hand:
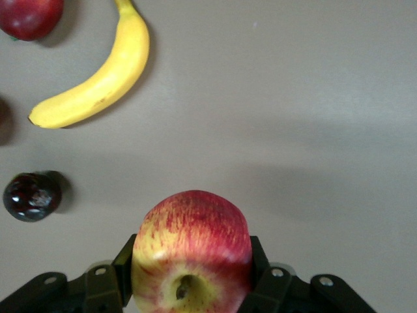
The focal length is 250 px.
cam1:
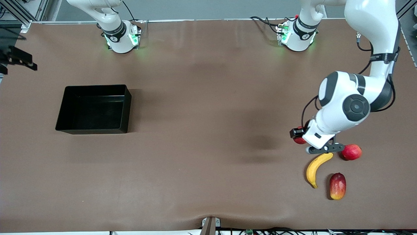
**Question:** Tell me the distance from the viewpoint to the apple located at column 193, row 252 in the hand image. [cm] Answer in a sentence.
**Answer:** Measured from the camera, the apple located at column 193, row 252 in the hand image is 11.6 centimetres away.

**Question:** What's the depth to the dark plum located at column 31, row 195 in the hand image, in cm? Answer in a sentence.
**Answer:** The camera is separated from the dark plum located at column 31, row 195 in the hand image by 29.9 centimetres.

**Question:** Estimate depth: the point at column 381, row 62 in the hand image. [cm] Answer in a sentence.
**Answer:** The point at column 381, row 62 in the hand image is at a depth of 30.9 centimetres.

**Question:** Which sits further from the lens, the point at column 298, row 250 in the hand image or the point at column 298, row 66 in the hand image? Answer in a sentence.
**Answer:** Of the point at column 298, row 66 in the hand image and the point at column 298, row 250 in the hand image, the more distant from the viewpoint is the point at column 298, row 250 in the hand image.

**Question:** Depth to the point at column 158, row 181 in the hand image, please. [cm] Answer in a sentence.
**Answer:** The point at column 158, row 181 in the hand image appears at a camera distance of 34.4 centimetres.

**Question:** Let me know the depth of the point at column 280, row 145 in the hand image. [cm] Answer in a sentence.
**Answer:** The scene depth at the point at column 280, row 145 in the hand image is 33.1 centimetres.

